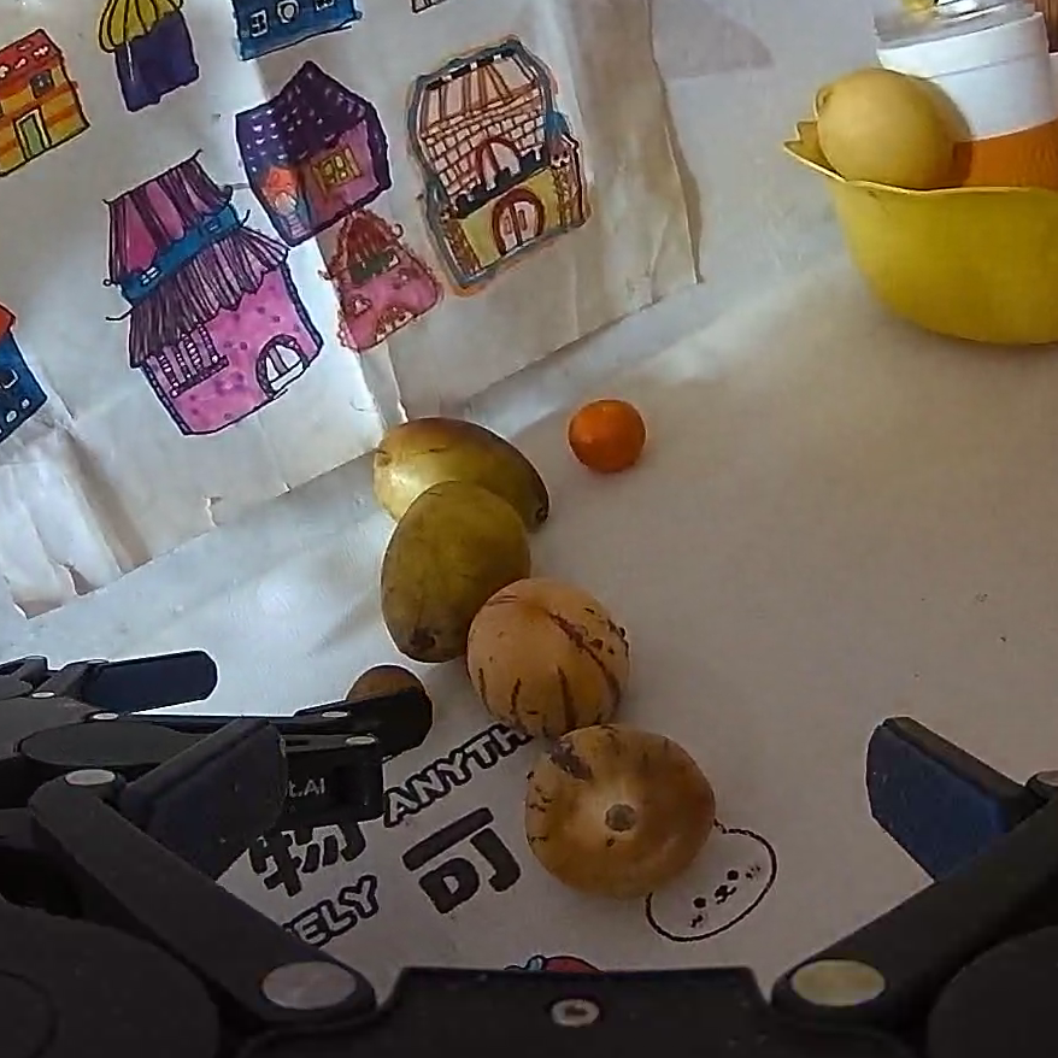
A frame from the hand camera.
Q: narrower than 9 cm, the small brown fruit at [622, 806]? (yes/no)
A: yes
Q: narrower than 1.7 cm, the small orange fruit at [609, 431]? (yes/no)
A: no
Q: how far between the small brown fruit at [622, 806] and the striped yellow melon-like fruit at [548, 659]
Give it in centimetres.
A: 5.8 cm
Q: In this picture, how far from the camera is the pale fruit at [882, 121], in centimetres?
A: 32.4 cm
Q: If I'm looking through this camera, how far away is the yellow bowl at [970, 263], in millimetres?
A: 345 mm
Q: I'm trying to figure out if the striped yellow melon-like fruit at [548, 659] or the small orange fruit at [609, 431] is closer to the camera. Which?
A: the striped yellow melon-like fruit
